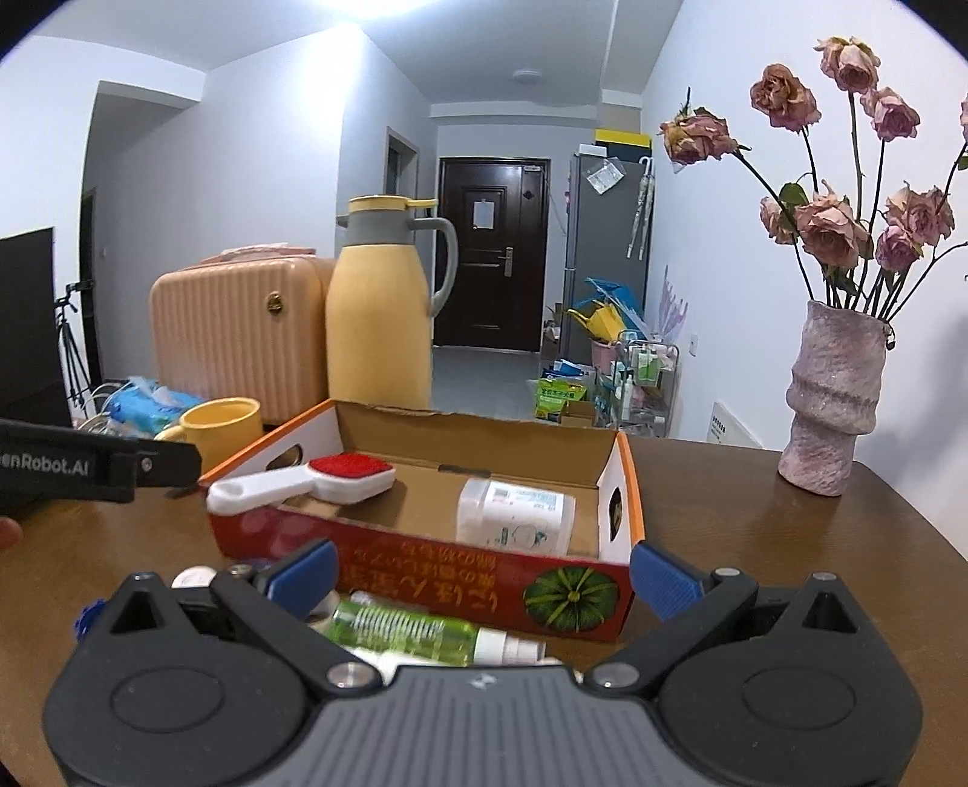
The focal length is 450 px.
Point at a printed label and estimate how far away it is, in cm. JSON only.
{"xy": [515, 515], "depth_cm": 31.1}
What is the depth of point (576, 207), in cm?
266.7
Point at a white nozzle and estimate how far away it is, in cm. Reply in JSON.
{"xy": [492, 647], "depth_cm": 23.9}
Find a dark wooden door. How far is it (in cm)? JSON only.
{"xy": [493, 255], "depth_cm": 442.5}
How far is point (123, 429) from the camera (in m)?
0.47
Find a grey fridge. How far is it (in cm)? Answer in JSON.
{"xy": [605, 243], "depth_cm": 272.1}
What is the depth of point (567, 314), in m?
2.91
